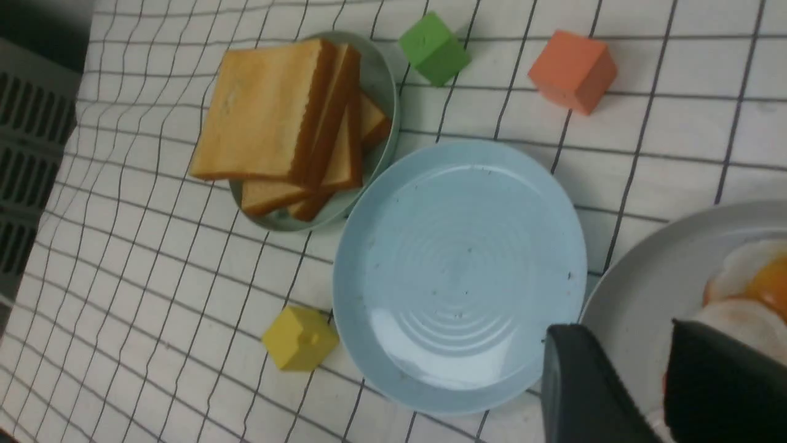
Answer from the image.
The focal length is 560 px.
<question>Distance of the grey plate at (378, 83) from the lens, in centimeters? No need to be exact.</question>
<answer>46 cm</answer>
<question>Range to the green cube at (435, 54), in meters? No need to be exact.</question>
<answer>0.41 m</answer>
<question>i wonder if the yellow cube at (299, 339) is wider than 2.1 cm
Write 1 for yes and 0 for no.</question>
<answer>1</answer>
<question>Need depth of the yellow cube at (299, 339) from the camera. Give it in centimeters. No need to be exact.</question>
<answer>40 cm</answer>
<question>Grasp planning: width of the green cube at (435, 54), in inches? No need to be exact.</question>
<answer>2 in</answer>
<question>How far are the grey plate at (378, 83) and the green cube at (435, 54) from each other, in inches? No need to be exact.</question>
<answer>3 in</answer>
